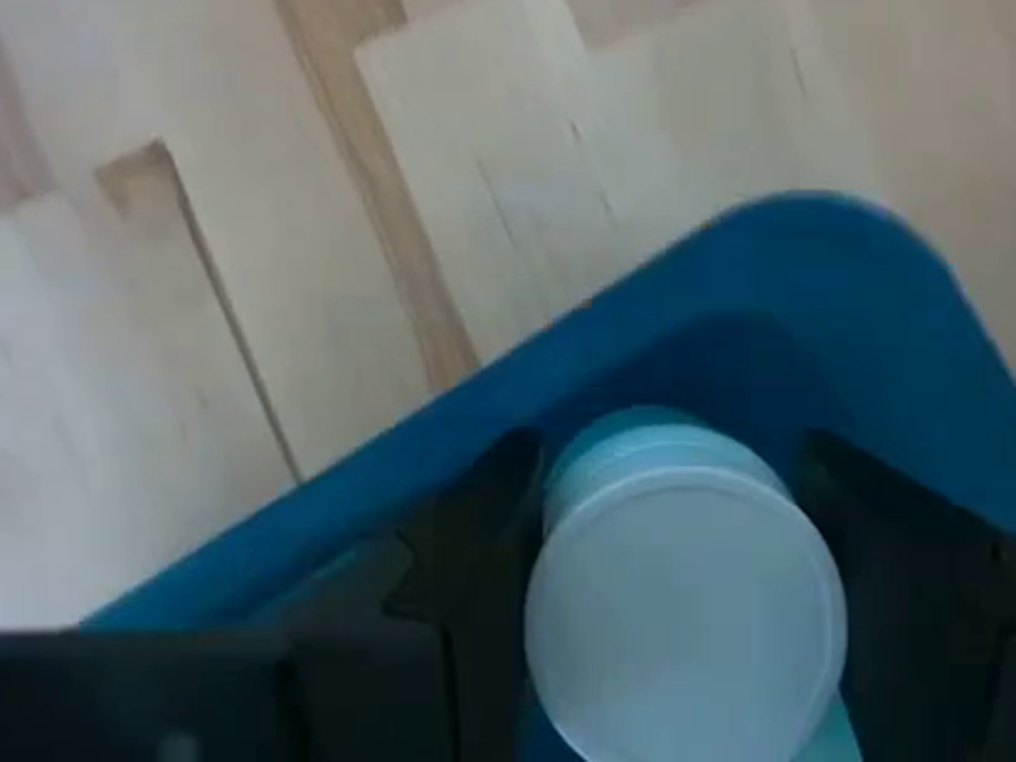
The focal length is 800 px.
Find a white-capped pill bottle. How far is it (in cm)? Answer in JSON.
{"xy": [684, 593], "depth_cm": 8.3}
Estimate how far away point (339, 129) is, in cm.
16.2
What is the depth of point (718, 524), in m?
0.083
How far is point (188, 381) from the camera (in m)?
0.165
